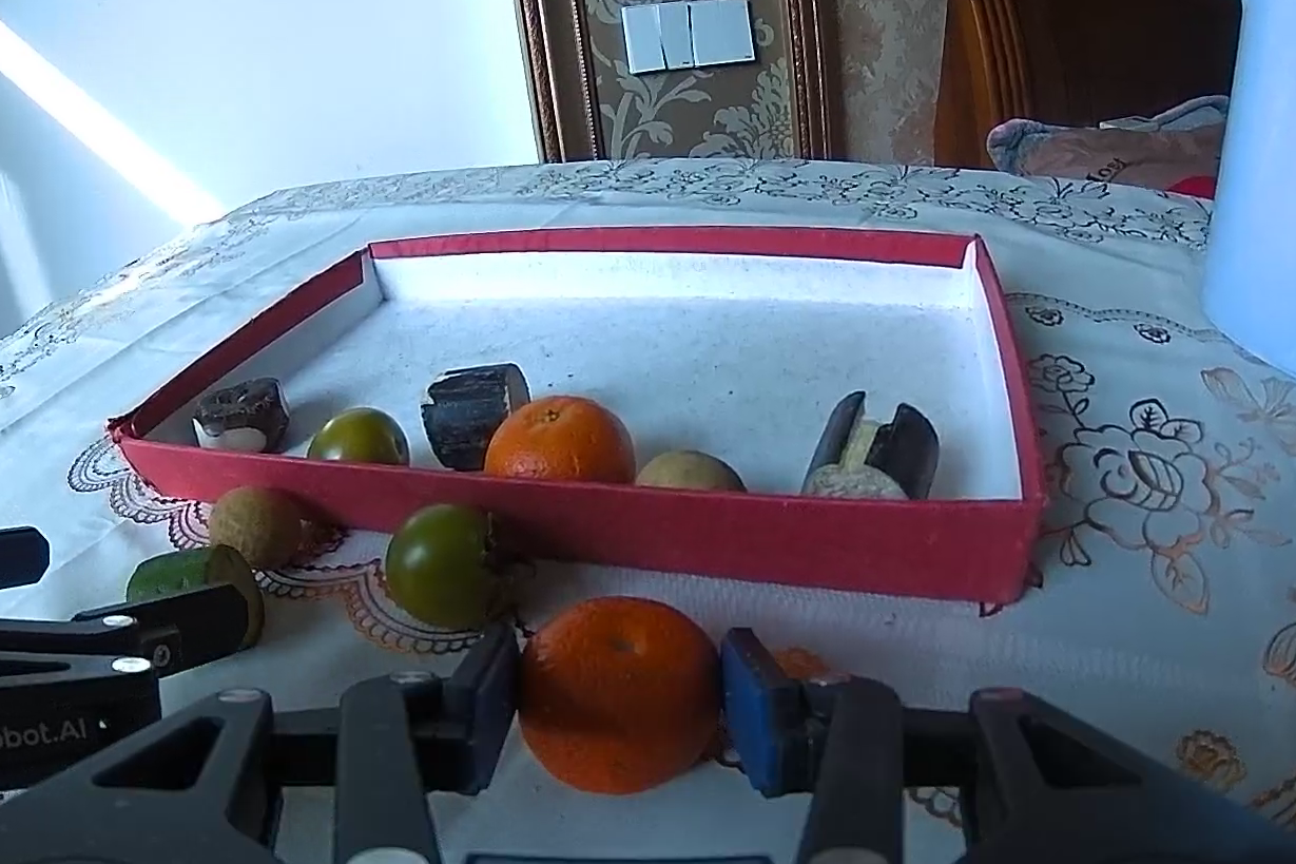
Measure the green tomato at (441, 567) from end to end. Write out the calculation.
Physical size ~ 3.3 cm
Endpoints: (437, 504), (446, 628)
Size in pixels = sqrt((446 - 437)**2 + (628 - 504)**2) = 124 px
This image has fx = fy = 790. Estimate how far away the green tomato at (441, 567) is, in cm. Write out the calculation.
Depth = focal length * physical size / size in pixels = 790 * 3.3 / 124 = 21.0 cm
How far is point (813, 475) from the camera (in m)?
0.20
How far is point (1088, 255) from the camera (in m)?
0.38
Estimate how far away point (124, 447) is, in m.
0.26
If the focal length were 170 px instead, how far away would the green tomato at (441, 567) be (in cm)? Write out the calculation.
Depth = focal length * physical size / size in pixels = 170 * 3.3 / 124 = 4.5 cm
